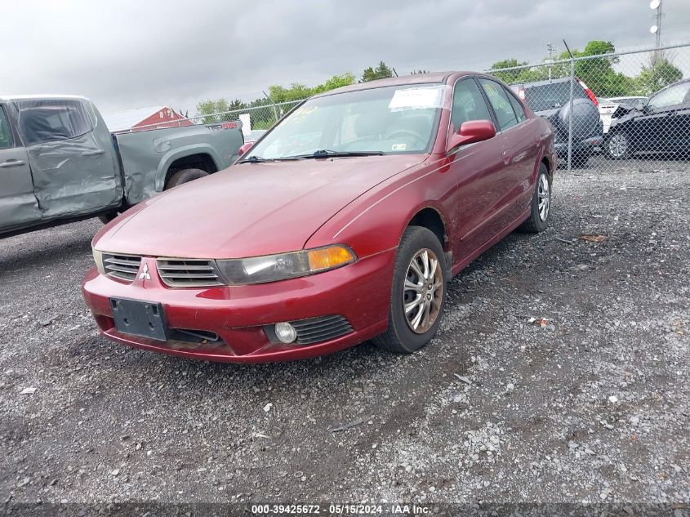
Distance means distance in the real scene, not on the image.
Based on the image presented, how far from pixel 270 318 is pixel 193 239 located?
22.0 inches

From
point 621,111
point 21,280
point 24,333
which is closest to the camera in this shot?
point 24,333

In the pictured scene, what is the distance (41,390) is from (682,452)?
127 inches

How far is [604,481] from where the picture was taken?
75.9 inches

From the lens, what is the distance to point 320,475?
6.94 feet

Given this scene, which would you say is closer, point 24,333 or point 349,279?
point 349,279

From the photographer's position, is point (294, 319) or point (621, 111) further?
point (621, 111)

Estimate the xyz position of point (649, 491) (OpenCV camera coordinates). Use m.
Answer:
(1.10, 0.84, 1.86)

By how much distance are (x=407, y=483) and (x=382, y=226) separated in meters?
1.19

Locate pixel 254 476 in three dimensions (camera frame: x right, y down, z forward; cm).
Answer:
(-38, 90, 214)

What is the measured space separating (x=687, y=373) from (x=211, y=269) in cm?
236

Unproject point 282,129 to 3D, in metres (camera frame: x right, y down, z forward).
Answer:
(-0.50, -1.02, 4.10)

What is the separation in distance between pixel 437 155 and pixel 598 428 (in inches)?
68.6

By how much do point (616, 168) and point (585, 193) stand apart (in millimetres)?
2646

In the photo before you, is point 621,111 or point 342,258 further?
point 621,111

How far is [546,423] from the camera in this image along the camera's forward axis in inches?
90.0

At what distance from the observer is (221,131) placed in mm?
7004

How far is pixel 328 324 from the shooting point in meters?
2.44

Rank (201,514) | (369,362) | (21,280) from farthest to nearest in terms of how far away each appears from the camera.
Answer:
(21,280)
(369,362)
(201,514)

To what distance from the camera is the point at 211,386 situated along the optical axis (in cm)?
285

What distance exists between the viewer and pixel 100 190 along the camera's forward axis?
5.98m

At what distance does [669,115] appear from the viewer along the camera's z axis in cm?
862

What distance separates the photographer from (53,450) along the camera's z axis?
2.44 m
